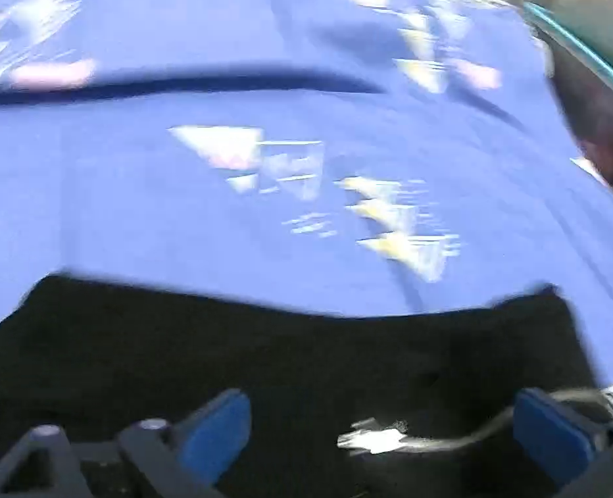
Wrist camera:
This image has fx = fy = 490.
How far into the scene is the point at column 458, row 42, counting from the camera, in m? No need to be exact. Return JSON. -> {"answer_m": 0.68}
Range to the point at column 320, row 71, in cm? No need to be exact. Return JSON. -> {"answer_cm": 58}
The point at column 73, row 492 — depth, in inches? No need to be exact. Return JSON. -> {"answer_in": 3}
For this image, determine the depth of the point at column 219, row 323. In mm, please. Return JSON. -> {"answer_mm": 302}
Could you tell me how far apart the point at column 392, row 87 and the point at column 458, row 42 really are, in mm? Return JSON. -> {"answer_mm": 163}
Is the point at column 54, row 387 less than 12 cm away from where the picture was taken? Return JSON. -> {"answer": false}
